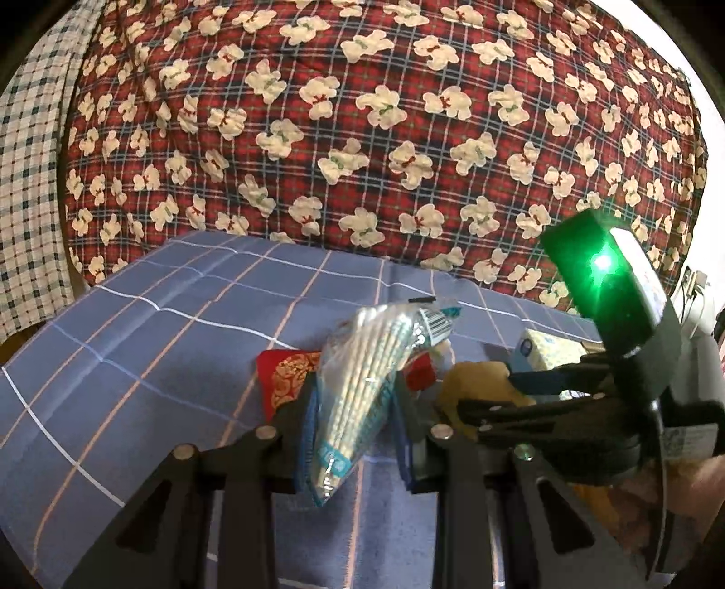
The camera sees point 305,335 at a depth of 26.1 centimetres.
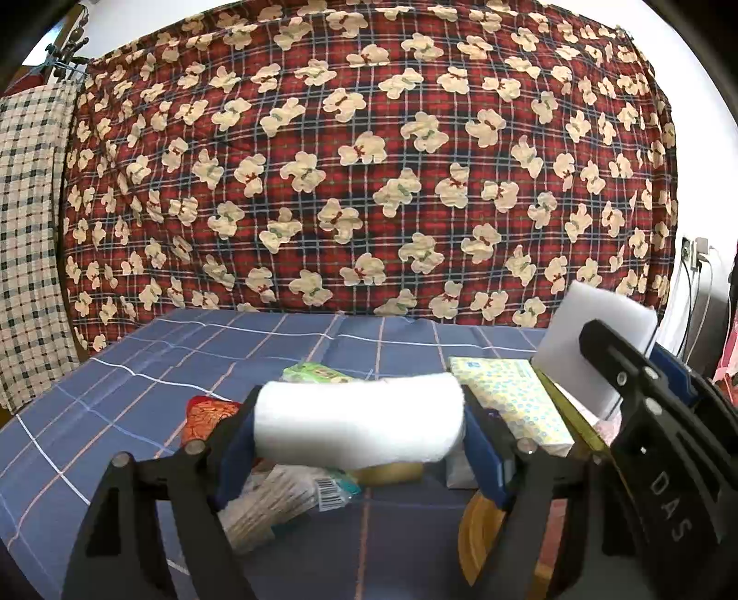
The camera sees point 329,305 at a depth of 51.1 centimetres.
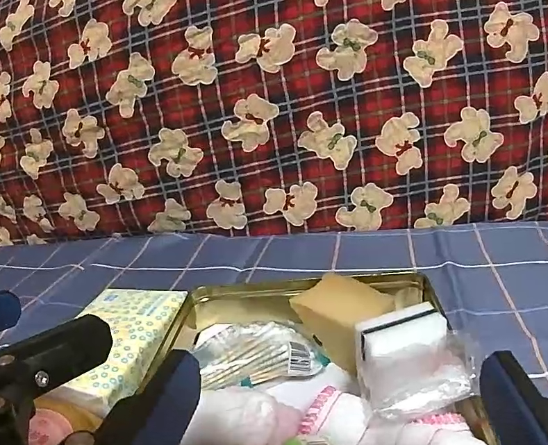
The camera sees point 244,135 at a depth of 53.5 centimetres.
